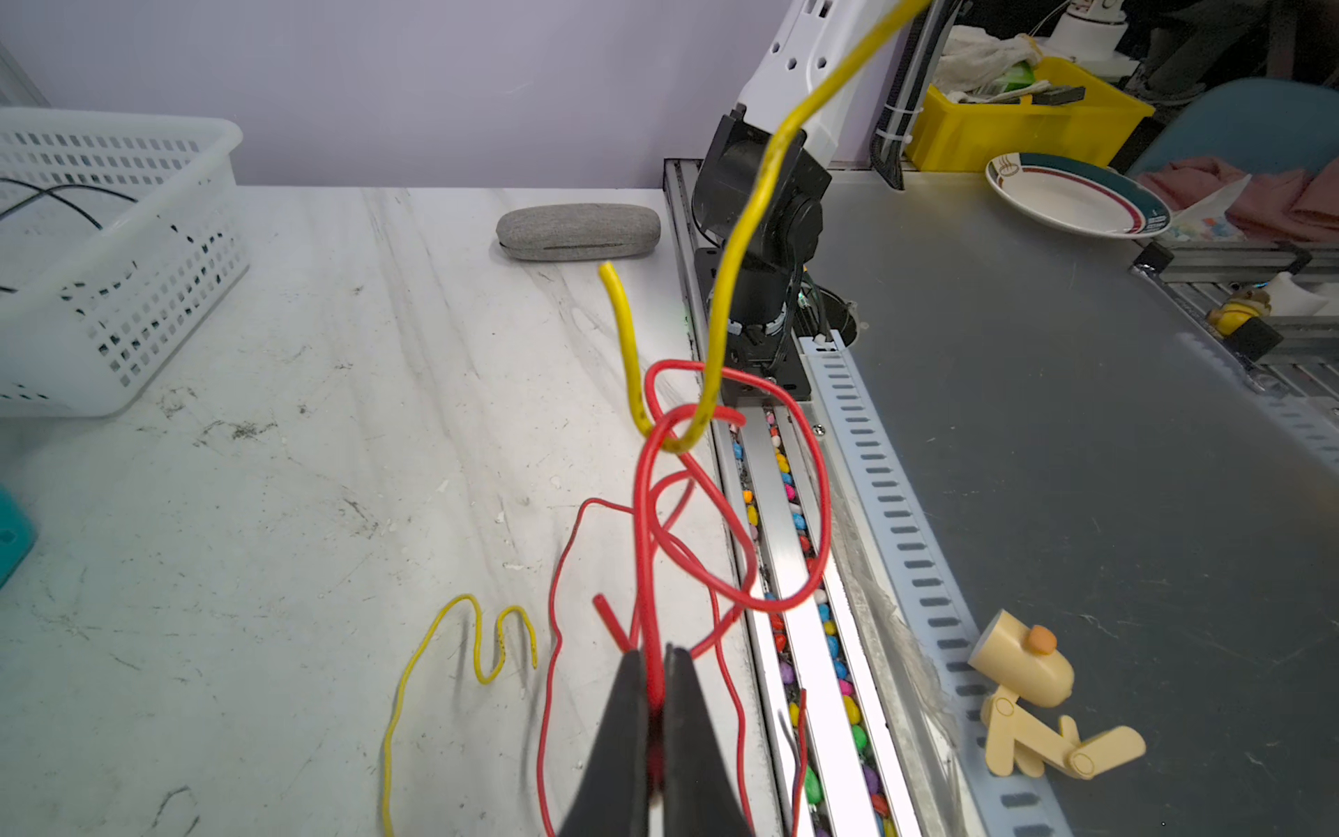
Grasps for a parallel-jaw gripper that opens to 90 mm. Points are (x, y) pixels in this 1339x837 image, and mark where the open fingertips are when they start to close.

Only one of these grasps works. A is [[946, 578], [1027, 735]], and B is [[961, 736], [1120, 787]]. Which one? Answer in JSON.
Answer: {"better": "B", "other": "slips"}

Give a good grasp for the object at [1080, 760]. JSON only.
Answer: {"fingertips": [[947, 632], [1096, 808]]}

